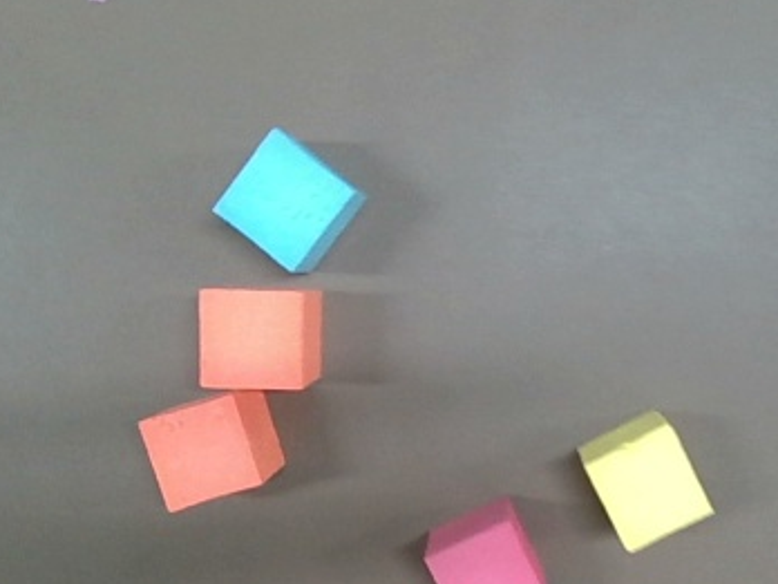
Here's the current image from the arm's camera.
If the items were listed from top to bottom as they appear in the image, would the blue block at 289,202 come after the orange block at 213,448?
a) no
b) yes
a
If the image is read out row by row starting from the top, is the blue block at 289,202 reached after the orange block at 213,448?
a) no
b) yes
a
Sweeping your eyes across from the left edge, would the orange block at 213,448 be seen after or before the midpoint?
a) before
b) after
a
